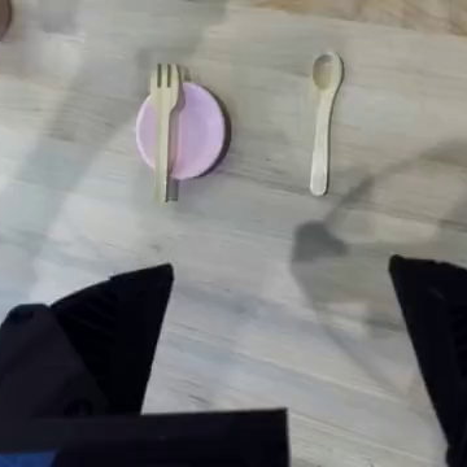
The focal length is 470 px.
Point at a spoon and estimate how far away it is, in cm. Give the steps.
Pixel: (327, 71)
Endpoints: (326, 192), (327, 52)
Apparent size = sqrt((327 - 326)**2 + (192 - 52)**2) = 140 px
Real size ~ 10.7 cm
Distance from the camera = focal length * real size / apparent size = 470 * 10.7 / 140 = 35.9 cm
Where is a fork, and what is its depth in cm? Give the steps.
Pixel: (165, 78)
Endpoints: (166, 64), (166, 201)
Apparent size = 201 - 64 = 137 px
Real size ~ 11.6 cm
Distance from the camera = focal length * real size / apparent size = 470 * 11.6 / 137 = 39.8 cm
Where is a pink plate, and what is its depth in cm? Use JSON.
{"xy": [200, 138], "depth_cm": 39.3}
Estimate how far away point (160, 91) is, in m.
0.39
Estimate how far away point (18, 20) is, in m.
0.43
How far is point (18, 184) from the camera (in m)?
0.45
